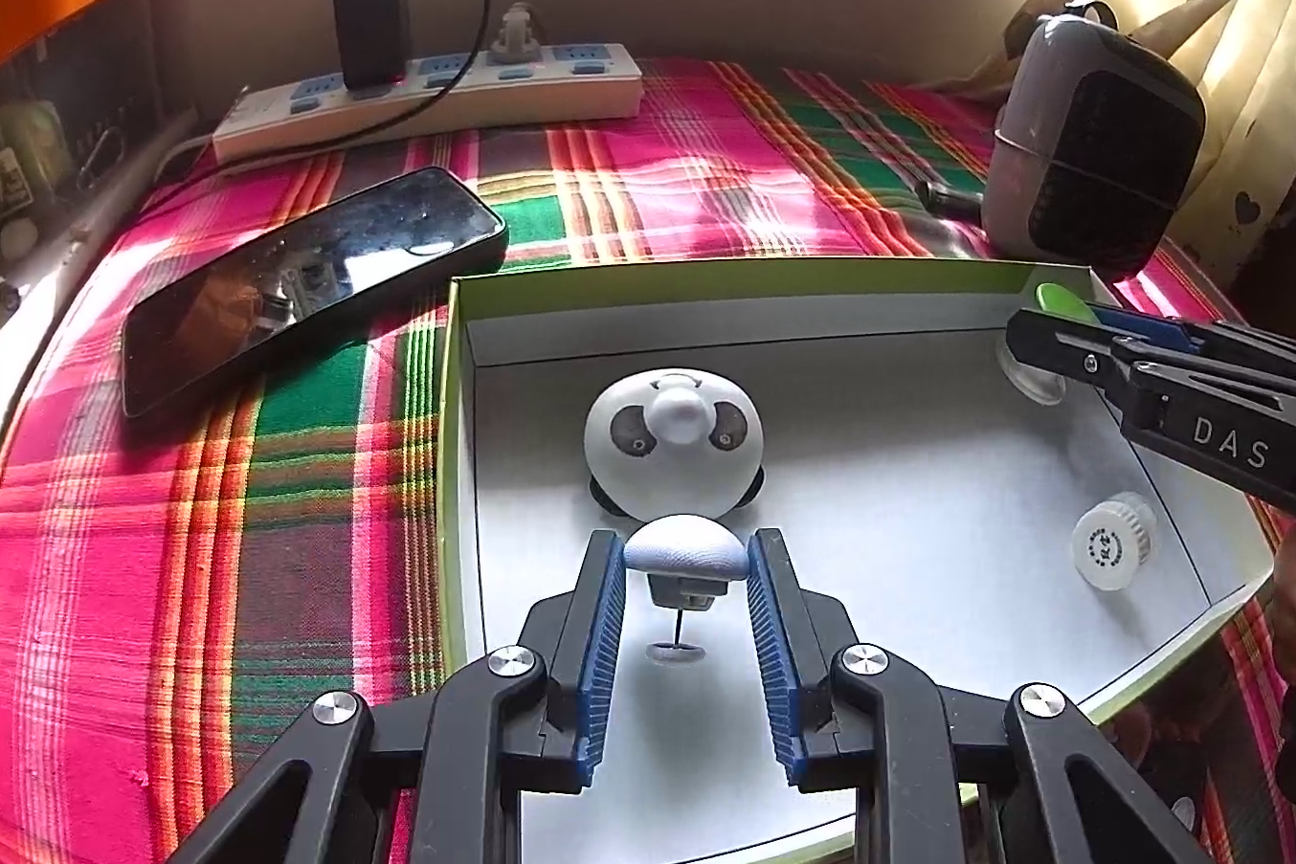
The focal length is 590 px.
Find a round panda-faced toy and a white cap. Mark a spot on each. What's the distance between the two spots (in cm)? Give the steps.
Round panda-faced toy: pixel (670, 440), depth ≈ 14.0 cm
White cap: pixel (1116, 535), depth ≈ 13.4 cm
Difference in the image plane ≈ 13.2 cm
Depth difference = 14.0 - 13.4 = 0.6 cm
Straight-line distance = sqrt(difference in the image plane^2 + depth difference^2) = sqrt(13.2^2 + 0.6^2) = 13.2 cm
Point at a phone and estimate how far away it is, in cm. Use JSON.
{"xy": [302, 284], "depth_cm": 17.5}
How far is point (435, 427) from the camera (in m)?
0.16
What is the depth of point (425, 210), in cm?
20.9
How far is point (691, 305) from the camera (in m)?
0.17
